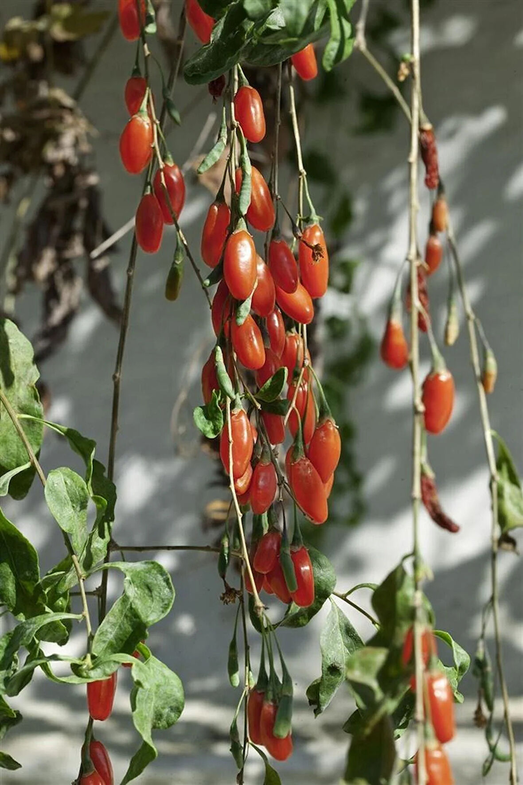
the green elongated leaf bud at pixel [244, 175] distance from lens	0.36m
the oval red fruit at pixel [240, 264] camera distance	0.36m
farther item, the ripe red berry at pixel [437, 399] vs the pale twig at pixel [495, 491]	the pale twig
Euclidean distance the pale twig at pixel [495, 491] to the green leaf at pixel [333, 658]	0.12m
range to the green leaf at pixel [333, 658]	0.40m
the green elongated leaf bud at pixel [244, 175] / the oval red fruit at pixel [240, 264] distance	0.02m
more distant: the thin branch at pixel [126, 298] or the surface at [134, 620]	the thin branch at pixel [126, 298]
